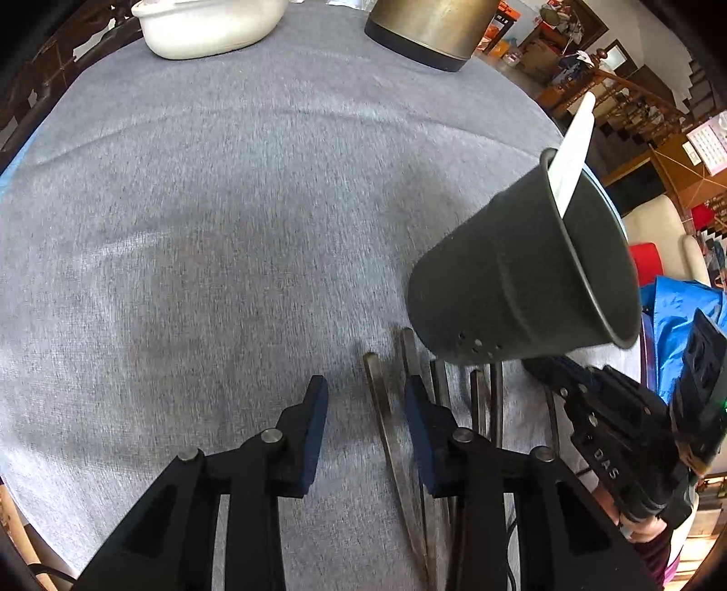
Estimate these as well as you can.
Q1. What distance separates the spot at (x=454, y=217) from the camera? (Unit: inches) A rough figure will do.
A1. It's 7 in away.

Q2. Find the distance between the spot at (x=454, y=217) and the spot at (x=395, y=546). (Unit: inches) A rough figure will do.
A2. Approximately 8 in.

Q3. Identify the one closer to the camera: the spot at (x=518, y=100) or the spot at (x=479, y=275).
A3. Going with the spot at (x=479, y=275).

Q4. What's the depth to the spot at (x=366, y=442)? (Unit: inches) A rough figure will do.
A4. Roughly 5 in.

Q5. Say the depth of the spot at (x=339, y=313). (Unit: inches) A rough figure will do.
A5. Estimated at 5 in.

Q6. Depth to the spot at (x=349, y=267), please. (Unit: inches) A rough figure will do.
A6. I'd say 6 in.

